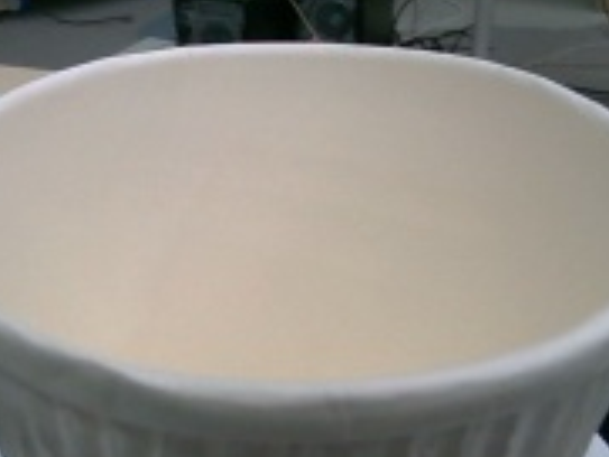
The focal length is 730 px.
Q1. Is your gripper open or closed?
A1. I can't tell, because no gripper fingers are visible in this view.

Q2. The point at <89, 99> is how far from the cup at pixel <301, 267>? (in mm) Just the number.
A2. 39

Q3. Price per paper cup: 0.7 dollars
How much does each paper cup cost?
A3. 0.7 dollars

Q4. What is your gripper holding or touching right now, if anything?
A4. Can't tell; gripper not visible

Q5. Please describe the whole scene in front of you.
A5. A white, round container with ribbed outer sides and a smooth, cream-looking inside fills most of the view. Behind it are blurry dark equipment and some loose cables.

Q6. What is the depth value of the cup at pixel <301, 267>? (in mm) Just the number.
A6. 108

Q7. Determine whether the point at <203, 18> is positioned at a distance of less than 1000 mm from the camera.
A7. no

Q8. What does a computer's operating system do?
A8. It manages the computer's hardware and lets other programs run.

